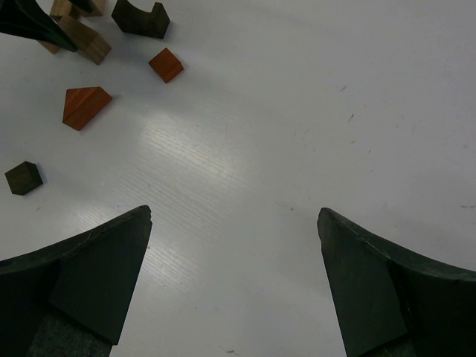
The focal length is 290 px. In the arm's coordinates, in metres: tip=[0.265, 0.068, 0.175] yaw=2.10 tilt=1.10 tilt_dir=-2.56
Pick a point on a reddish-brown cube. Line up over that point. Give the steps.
Reddish-brown cube: at (166, 65)
Spot straight below the gripper: (259, 229)
Gap right in the picture ≈ -0.108 m
Gap up in the picture ≈ 0.194 m
Picture right, in the arm's axes = (cos(yaw), sin(yaw)) = (cos(2.10), sin(2.10)) = (-0.505, 0.863)
Picture up, in the arm's axes = (-sin(yaw), cos(yaw)) = (-0.863, -0.505)
Move = gap right · picture right + gap up · picture up = -0.108 · (-0.505, 0.863) + 0.194 · (-0.863, -0.505) = (-0.113, -0.191) m
New position = tip + move = (0.265, 0.068) + (-0.113, -0.191) = (0.152, -0.123) m
Distance to move = √((-0.113)² + (-0.191)²) = 0.222 m
Lined up already (within 0.02 m)? 0.222 ≥ 0.02, so no
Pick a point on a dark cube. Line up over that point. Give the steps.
Dark cube: at (24, 178)
Spot straight below the gripper: (259, 229)
Gap right in the picture ≈ -0.274 m
Gap up in the picture ≈ 0.058 m
Picture right, in the arm's axes = (cos(yaw), sin(yaw)) = (cos(2.10), sin(2.10)) = (-0.505, 0.863)
Picture up, in the arm's axes = (-sin(yaw), cos(yaw)) = (-0.863, -0.505)
Move = gap right · picture right + gap up · picture up = -0.274 · (-0.505, 0.863) + 0.058 · (-0.863, -0.505) = (0.088, -0.266) m
New position = tip + move = (0.265, 0.068) + (0.088, -0.266) = (0.353, -0.198) m
Distance to move = √(0.088² + (-0.266)²) = 0.280 m
Lined up already (within 0.02 m)? 0.280 ≥ 0.02, so no
